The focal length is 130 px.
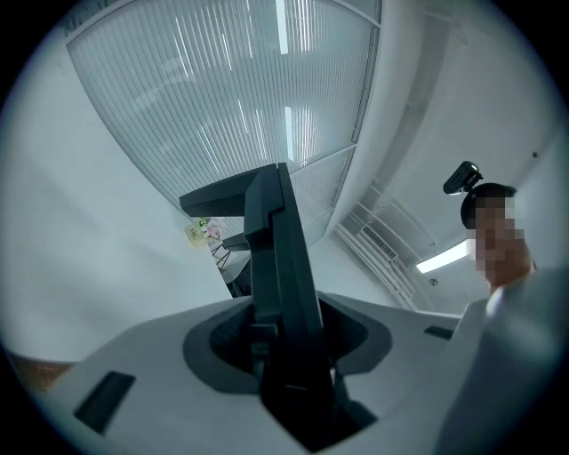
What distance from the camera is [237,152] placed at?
1.983ft

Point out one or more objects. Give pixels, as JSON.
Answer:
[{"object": "telephone", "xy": [277, 267]}]

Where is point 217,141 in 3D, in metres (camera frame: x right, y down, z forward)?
(-0.302, -0.388, 0.504)

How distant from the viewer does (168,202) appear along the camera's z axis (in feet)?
1.69

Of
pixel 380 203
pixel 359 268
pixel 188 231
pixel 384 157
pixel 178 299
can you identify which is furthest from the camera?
pixel 359 268

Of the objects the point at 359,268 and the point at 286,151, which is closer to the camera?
the point at 286,151

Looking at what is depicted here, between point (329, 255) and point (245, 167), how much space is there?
2732 mm

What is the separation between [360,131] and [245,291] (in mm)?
1813

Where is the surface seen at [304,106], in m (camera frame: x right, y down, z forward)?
(0.109, -0.679, 0.590)

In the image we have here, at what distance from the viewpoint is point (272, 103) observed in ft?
1.64

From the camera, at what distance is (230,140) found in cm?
53.8

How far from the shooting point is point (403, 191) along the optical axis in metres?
1.76

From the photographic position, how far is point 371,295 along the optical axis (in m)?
2.57

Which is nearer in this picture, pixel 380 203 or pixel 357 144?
pixel 357 144

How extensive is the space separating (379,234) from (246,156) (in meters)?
3.16

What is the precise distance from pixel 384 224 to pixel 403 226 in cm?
44.0

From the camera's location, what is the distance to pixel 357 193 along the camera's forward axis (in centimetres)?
224.1

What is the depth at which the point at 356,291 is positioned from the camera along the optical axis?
2606 mm
